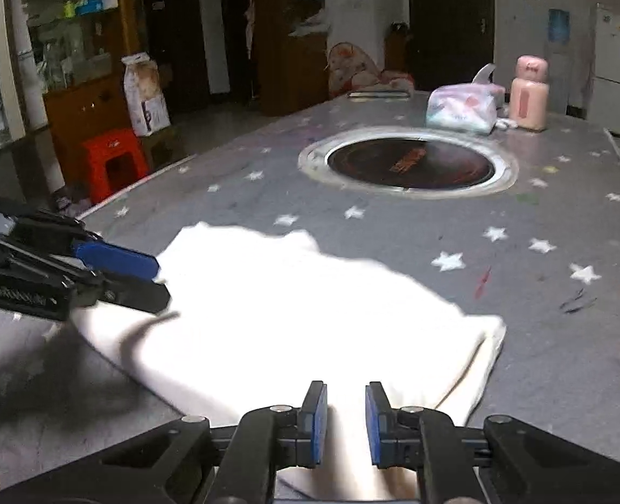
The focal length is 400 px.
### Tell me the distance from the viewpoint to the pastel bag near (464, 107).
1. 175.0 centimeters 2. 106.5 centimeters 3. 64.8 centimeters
3

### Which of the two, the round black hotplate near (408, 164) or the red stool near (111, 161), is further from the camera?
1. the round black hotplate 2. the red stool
2

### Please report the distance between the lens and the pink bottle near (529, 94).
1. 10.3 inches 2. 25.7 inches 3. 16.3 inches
2

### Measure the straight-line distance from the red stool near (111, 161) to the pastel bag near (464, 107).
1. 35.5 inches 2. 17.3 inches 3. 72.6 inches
3

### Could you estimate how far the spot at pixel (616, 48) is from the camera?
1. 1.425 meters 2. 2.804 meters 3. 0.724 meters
2

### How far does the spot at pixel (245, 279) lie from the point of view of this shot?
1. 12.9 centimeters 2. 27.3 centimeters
2

